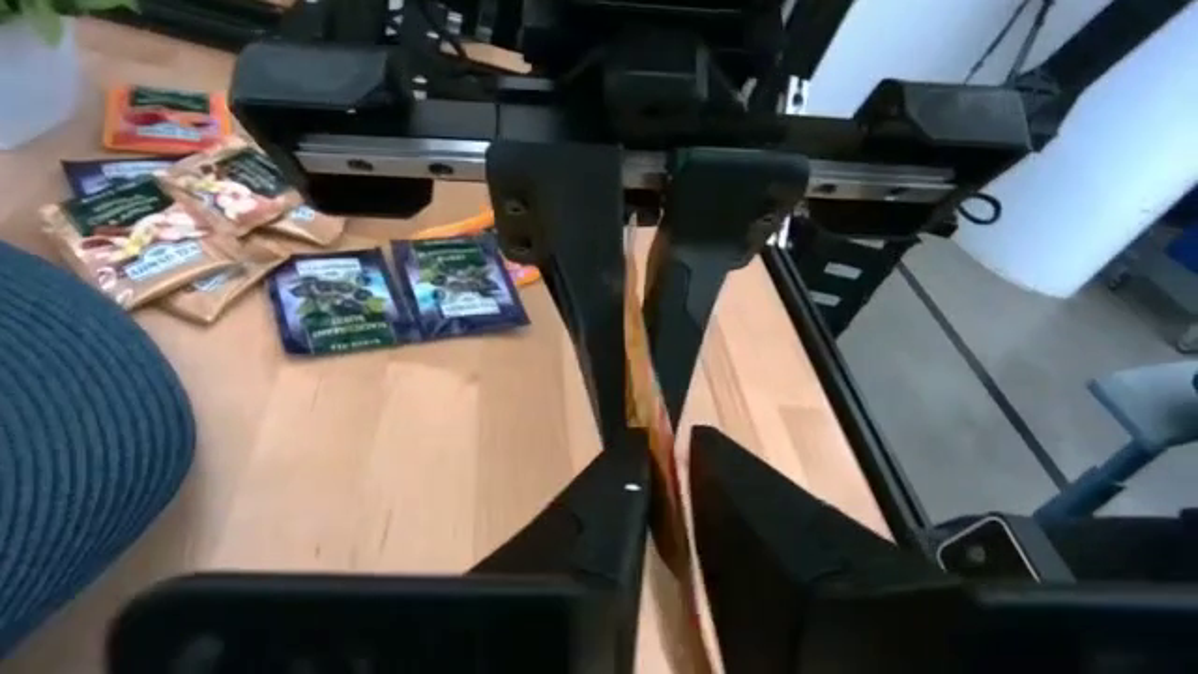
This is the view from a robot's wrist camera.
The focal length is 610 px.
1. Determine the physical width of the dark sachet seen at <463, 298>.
6.4 cm
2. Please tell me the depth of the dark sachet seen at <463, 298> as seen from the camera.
35.5 cm
